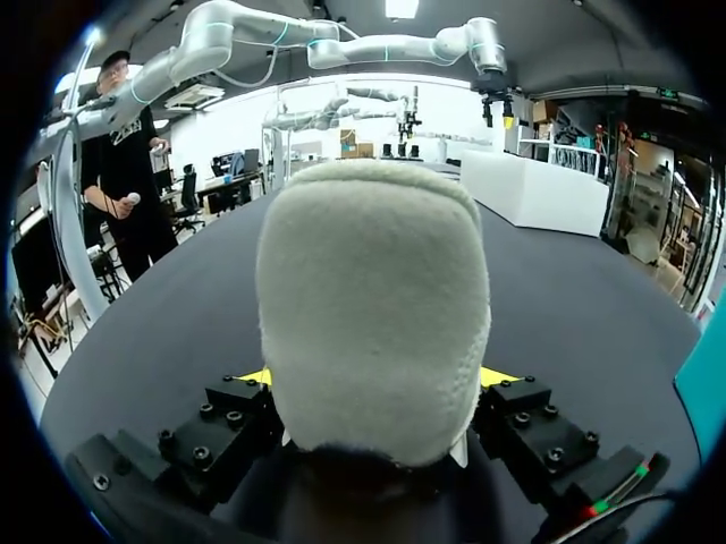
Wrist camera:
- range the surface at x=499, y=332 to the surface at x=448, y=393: 14.2 cm
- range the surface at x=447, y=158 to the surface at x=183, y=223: 461.9 cm
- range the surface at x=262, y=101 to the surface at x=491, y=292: 555.2 cm
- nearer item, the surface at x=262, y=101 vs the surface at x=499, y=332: the surface at x=499, y=332
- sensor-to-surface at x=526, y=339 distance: 16.3 cm
